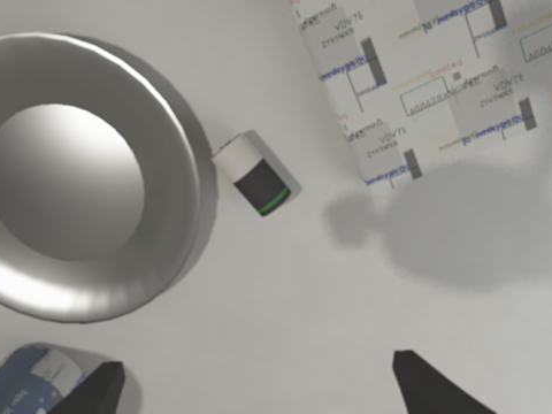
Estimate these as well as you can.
Teleop check — nudging the hand 42 cm forward, would it still be short of the plate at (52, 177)? (Y/N)
=> N.
Operator question: how far should I jog the arm left/right and up/down to center on the battery, in centimetres?
=> 0.1 to the left, then 0.7 up
Exercise: find the lateral displacement from the fingertips to the plate. [centimetres]
=> 13.7 to the left
how far left-right is point (334, 307) relative to the hand
[centimetres]
=> 5.8 to the right
Does the end effector have to travel left to line up with point (423, 245)? (Y/N)
=> N.
